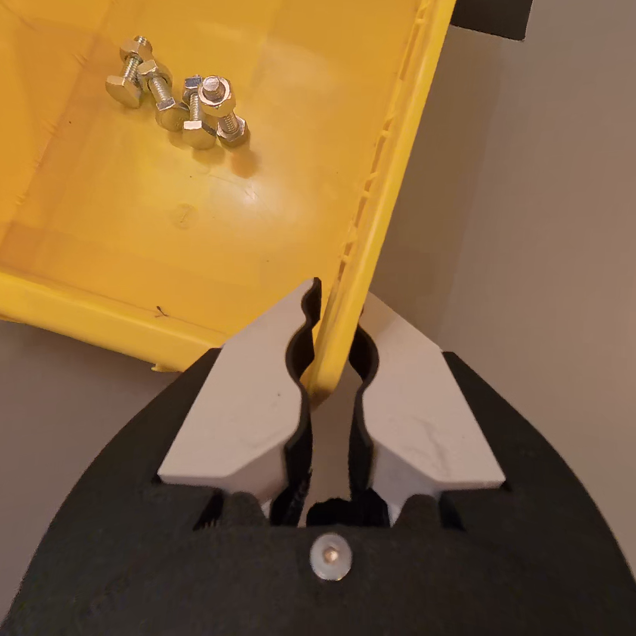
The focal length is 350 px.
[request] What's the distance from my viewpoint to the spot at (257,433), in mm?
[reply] Somewhere near 73 millimeters.
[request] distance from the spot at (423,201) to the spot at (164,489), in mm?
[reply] Approximately 186 millimeters.
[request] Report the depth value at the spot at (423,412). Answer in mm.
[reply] Roughly 77 millimeters.
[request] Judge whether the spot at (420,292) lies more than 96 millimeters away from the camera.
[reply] Yes.
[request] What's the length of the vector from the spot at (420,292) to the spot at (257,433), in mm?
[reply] Best guess: 139 millimeters.
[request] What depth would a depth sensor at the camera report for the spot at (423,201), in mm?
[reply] Roughly 195 millimeters.
